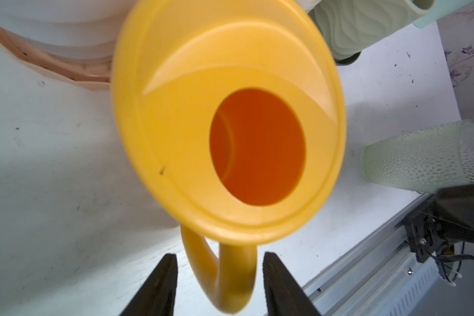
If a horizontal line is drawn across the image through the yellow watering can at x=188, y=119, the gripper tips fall below it.
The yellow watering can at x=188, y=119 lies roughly 0.073 m from the fingertips.
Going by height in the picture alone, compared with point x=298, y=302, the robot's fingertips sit higher.
